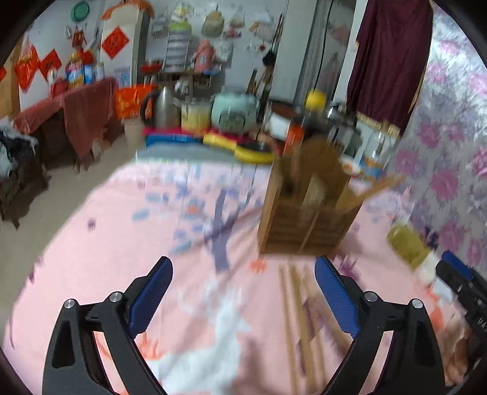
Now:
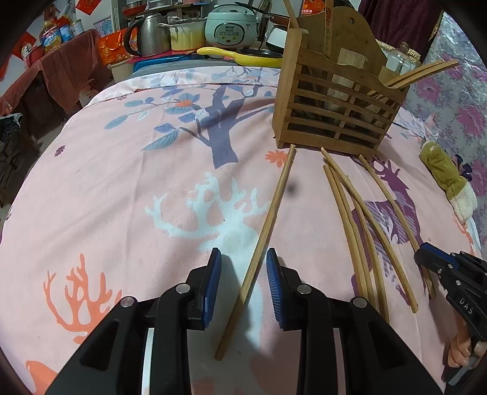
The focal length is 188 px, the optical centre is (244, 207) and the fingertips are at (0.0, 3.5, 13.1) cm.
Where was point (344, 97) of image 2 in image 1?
[308, 219]
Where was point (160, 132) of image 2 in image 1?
[178, 236]
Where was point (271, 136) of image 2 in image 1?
[255, 249]
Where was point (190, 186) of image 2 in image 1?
[201, 283]
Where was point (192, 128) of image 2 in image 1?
[201, 239]
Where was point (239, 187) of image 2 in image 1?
[231, 287]
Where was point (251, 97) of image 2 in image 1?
[243, 208]
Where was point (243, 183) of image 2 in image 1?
[233, 284]
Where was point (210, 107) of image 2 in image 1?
[213, 219]
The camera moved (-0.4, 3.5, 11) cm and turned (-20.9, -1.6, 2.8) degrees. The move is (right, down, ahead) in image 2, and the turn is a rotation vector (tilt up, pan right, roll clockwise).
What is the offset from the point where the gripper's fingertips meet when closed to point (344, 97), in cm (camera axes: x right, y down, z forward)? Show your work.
In image 1: (308, 219)
Lens distortion: too large to triangulate
Estimated depth ≈ 15.2 cm
Right of the camera ≈ 10.5 cm
Down from the camera ≈ -11.6 cm
From the fingertips = (right, down, depth) - fingertips = (10.5, -11.6, 15.2) - (0.0, 3.5, 13.1) = (10.5, -15.1, 2.1) cm
Would the fingertips close on that exact spot? no
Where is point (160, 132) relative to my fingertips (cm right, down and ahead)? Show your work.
In image 1: (178, 236)
Lens distortion: too large to triangulate
Estimated depth ≈ 19.5 cm
Right of the camera ≈ -10.0 cm
Down from the camera ≈ -8.9 cm
From the fingertips = (right, down, depth) - fingertips = (-10.0, -8.9, 19.5) - (0.0, 3.5, 13.1) = (-10.0, -12.4, 6.4) cm
Would the fingertips close on that exact spot? no
